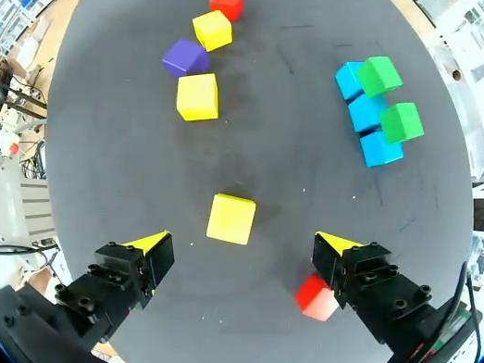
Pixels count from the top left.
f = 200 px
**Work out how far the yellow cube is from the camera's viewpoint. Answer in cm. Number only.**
13.0

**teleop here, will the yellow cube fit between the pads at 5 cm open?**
yes

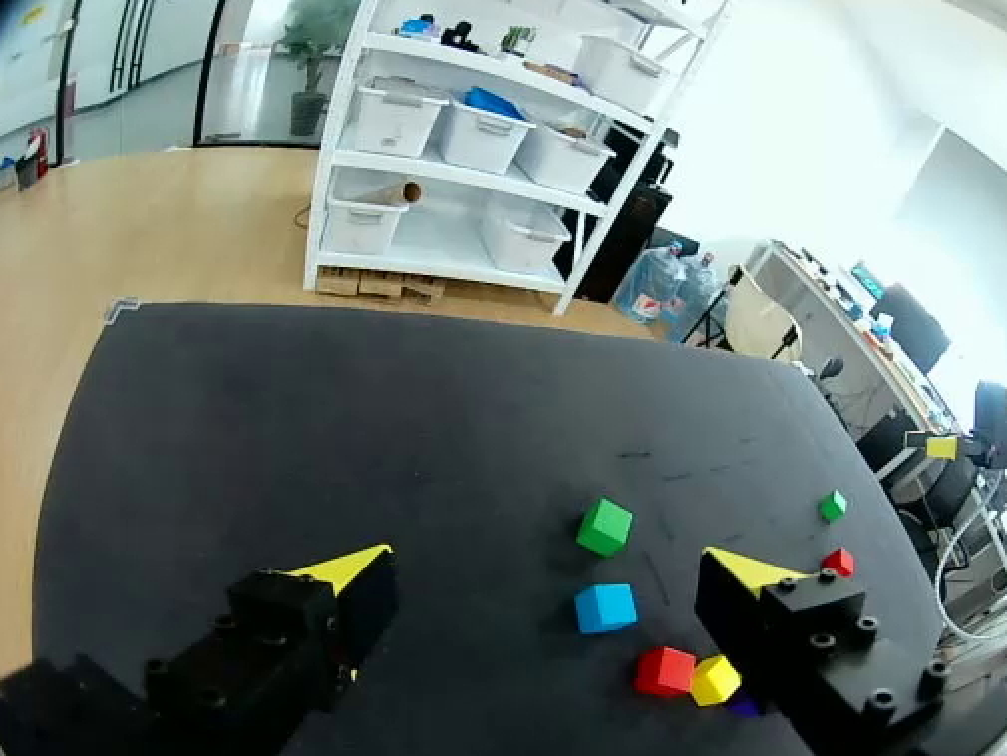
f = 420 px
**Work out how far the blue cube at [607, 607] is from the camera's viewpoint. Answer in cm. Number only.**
25.7

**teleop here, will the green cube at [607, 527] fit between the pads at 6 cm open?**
yes

